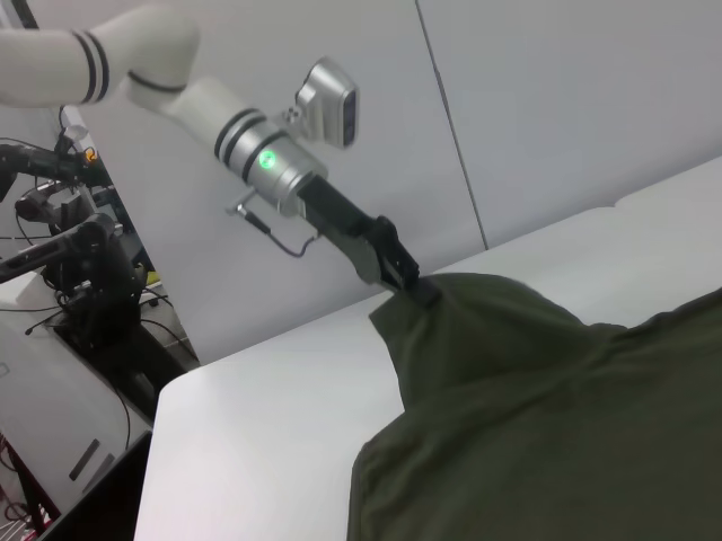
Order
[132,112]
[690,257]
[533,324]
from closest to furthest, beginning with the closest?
[533,324], [690,257], [132,112]

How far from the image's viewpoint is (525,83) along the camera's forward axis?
83.0 cm

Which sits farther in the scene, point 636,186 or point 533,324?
point 636,186

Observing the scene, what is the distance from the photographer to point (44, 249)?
1726mm

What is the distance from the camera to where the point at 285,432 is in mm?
621

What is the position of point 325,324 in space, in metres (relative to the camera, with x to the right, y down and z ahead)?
(-0.052, 0.063, 0.832)

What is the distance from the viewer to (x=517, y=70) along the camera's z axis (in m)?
0.823

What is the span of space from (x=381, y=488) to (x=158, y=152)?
489 mm

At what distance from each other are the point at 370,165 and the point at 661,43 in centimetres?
38.3

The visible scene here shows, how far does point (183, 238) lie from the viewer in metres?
0.826

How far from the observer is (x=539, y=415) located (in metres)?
0.489

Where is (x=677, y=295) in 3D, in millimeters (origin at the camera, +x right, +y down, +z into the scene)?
(268, 21, 597)

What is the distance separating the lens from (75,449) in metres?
1.987

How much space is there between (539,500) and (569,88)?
57.4 cm

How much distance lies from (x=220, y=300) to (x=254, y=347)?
3.04 inches

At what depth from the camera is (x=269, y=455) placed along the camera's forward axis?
1.947 ft

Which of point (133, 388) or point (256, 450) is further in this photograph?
point (133, 388)

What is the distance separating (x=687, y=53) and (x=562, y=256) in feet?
1.041

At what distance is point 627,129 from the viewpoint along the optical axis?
34.17 inches

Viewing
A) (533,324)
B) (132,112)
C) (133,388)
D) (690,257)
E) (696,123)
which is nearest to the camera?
(533,324)

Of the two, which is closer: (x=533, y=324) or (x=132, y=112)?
(x=533, y=324)

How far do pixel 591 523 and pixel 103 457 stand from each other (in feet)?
6.317

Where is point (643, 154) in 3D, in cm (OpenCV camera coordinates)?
(35.3, -15.0, 88.3)
